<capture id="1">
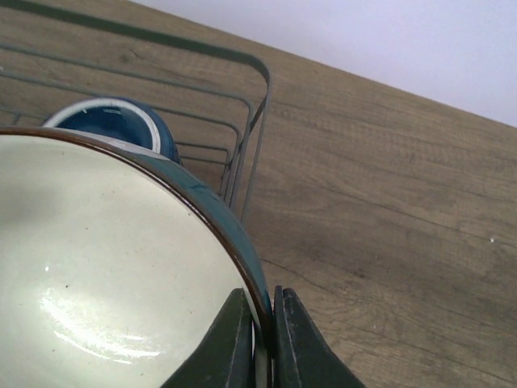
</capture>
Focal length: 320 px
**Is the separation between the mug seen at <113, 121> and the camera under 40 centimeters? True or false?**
true

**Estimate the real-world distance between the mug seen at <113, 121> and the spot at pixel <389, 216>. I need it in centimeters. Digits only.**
25.6

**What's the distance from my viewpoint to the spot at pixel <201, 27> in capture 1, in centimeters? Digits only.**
38.7

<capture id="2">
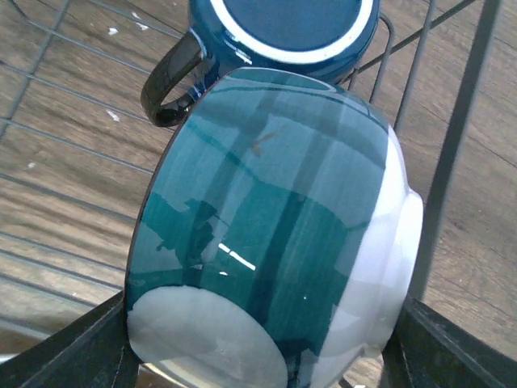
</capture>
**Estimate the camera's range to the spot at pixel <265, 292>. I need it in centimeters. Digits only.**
6.4

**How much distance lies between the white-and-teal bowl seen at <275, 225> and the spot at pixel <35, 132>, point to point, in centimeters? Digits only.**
18.3

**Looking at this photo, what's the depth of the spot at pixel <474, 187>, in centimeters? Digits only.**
26.3

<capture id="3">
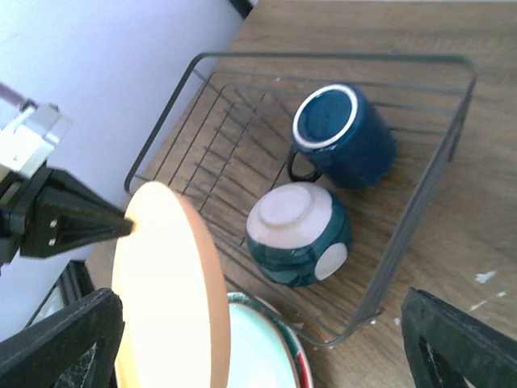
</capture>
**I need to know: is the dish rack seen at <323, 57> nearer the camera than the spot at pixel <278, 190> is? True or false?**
false

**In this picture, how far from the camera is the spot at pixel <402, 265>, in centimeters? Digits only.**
31.8

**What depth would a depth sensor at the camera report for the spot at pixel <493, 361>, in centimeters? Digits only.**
5.8

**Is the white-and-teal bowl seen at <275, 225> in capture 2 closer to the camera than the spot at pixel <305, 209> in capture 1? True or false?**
true

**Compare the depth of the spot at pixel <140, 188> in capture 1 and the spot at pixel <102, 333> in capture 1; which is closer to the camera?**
spot at pixel <140, 188> in capture 1

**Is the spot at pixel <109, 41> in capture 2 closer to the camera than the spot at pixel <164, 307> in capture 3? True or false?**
true

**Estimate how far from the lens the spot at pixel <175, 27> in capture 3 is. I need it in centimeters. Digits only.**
67.7

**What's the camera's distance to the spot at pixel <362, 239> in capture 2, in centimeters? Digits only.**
6.7

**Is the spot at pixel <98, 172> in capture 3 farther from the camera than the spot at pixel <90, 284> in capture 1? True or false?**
true

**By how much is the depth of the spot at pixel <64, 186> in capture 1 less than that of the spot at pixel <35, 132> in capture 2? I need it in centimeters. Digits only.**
7.7

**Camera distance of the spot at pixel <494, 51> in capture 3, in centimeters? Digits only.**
34.2

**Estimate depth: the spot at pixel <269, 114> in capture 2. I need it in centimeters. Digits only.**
7.4

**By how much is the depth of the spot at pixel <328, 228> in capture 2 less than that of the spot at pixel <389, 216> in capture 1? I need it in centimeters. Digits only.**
24.3

